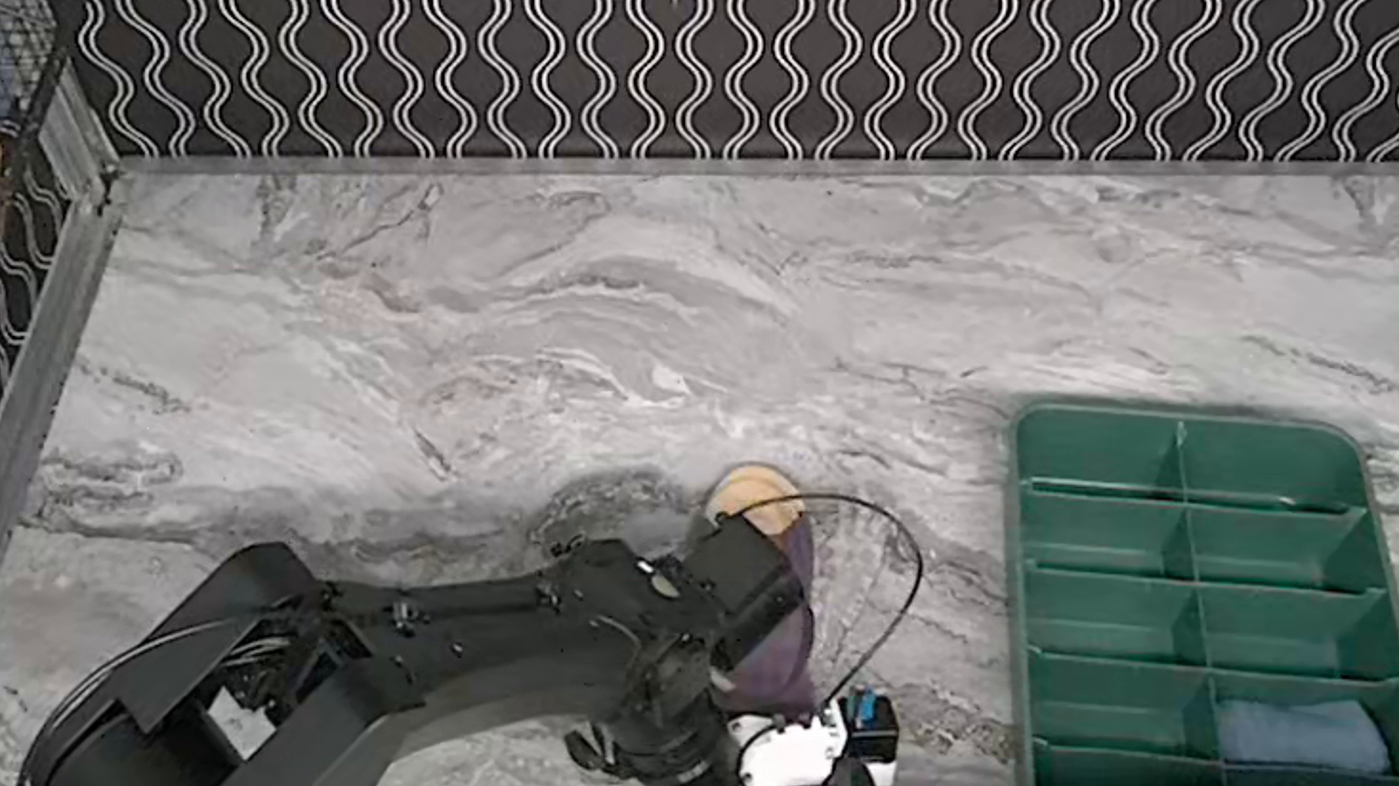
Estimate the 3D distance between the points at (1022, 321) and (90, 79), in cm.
80.0
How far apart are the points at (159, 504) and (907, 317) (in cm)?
58.2
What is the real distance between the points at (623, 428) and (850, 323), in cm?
20.2
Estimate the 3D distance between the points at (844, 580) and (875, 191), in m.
0.37
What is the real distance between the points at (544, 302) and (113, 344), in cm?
33.9
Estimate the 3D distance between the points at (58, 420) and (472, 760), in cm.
42.9
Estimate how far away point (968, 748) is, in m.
0.91
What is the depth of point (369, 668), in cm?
49.1
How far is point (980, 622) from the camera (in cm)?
96.3
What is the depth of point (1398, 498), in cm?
103.1
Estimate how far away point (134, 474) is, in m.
1.04
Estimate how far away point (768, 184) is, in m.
1.23
